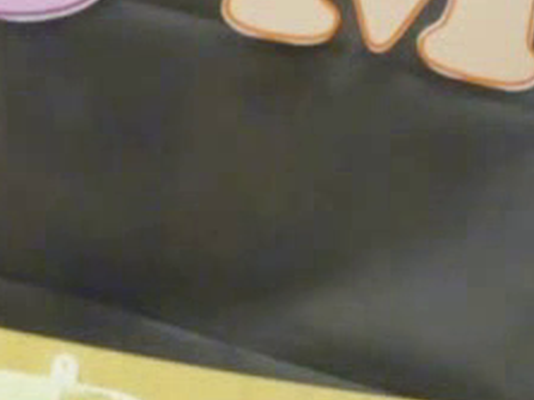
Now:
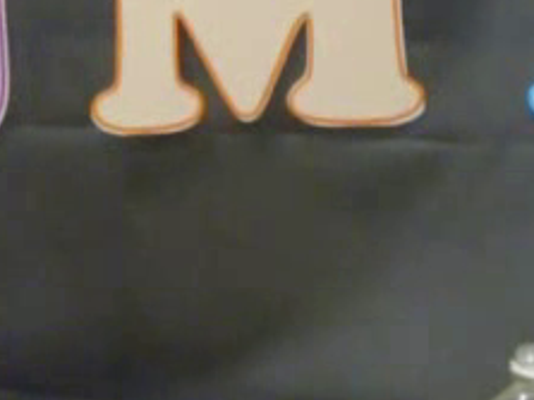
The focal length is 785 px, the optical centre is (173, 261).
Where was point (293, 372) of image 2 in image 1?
[344, 316]
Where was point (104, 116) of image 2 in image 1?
[234, 10]
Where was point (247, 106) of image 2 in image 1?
[380, 37]
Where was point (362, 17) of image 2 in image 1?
out of view
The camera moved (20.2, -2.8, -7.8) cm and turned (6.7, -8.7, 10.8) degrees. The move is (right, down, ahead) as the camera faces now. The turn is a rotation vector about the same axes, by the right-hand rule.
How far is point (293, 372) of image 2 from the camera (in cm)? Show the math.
In image 1: (344, 316)
Lens distortion: too large to triangulate
Estimated depth: about 89.0 cm
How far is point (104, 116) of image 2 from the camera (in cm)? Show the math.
In image 1: (234, 10)
Lens distortion: too large to triangulate
Estimated depth: about 85.4 cm
